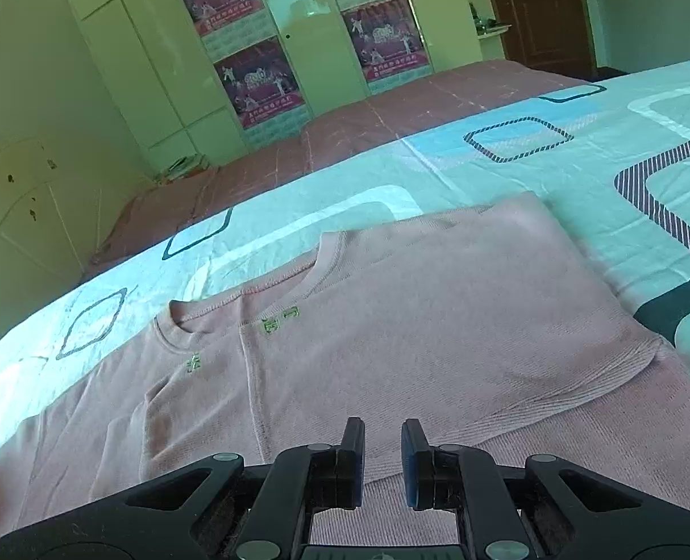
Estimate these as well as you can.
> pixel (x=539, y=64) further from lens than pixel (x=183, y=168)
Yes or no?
Yes
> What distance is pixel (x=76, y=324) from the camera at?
1.7 ft
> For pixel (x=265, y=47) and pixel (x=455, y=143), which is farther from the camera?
Pixel (x=265, y=47)
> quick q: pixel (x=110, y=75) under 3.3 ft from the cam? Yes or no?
No
